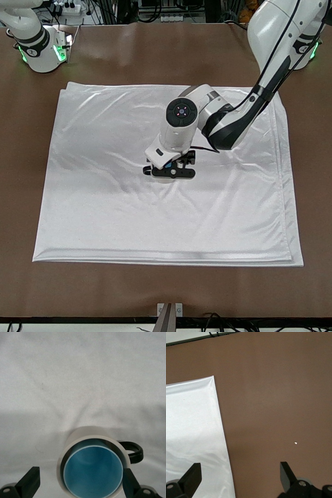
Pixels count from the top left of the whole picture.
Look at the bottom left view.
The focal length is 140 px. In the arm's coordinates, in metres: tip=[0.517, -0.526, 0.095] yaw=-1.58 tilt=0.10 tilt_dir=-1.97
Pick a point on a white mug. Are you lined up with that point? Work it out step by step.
White mug: pixel (91, 433)
Spot straight below the gripper: (80, 450)
Error right in the image ~ 0.019 m
Error up in the image ~ 0.035 m
Image right, in the arm's axes = (cos(yaw), sin(yaw)) = (cos(-1.58), sin(-1.58)) = (-0.009, -1.000)
Image up, in the arm's axes = (-sin(yaw), cos(yaw)) = (1.000, -0.009)
Move = error right * image right + error up * image up = 0.019 * (-0.009, -1.000) + 0.035 * (1.000, -0.009) = (0.035, -0.019) m
Target = tip + move = (0.517, -0.526) + (0.035, -0.019) = (0.552, -0.545) m
Distance to move = sqrt(0.035**2 + (-0.019)**2) = 0.040 m
Lined up (within 0.02 m)? 0.040 >= 0.02, so no
